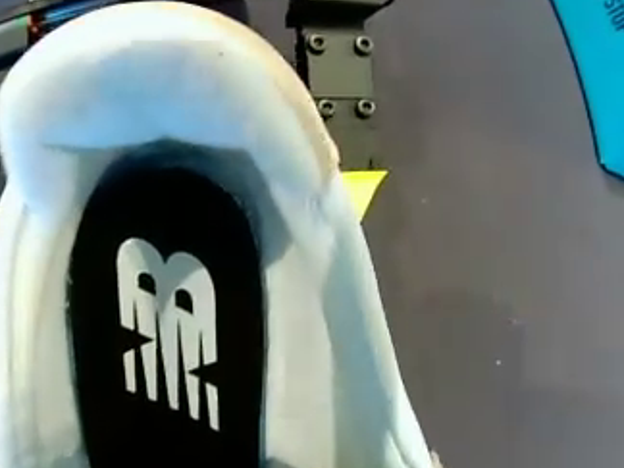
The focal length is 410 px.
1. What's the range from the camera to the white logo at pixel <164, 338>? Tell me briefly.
It's 4.1 inches away.
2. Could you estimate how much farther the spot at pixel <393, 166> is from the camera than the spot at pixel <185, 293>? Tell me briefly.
The gap is 2.8 inches.
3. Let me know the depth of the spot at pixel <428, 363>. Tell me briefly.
It's 6.6 inches away.
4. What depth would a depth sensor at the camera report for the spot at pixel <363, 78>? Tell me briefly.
4.6 inches from the camera.
